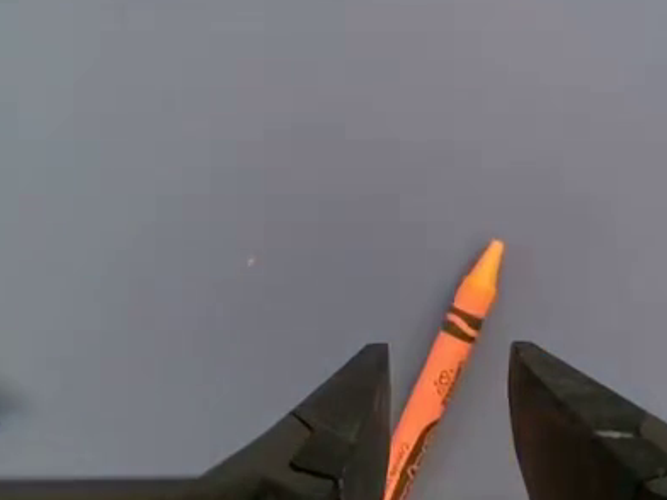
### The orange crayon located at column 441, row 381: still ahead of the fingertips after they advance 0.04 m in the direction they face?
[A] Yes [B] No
B

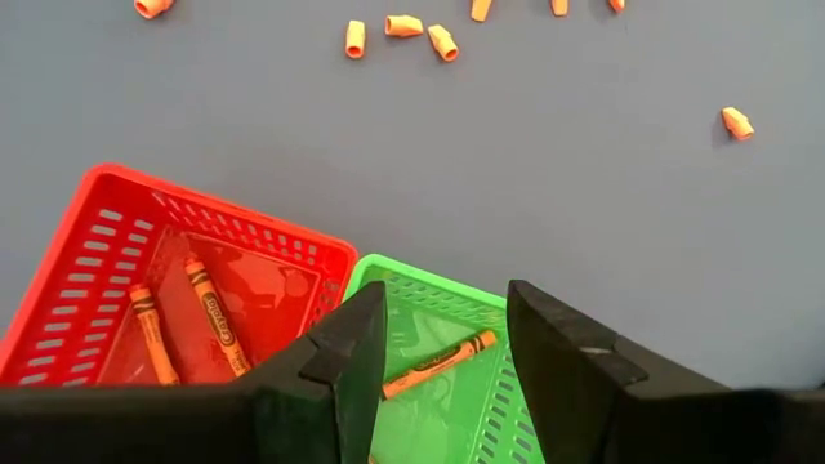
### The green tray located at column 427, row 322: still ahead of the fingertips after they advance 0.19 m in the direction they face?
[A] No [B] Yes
A

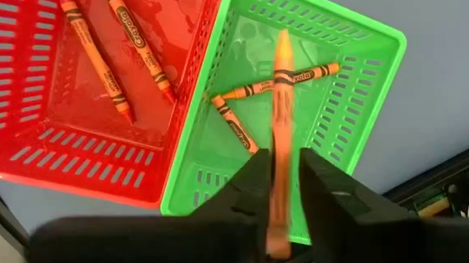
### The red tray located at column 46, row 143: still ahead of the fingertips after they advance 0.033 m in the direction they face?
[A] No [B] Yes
B

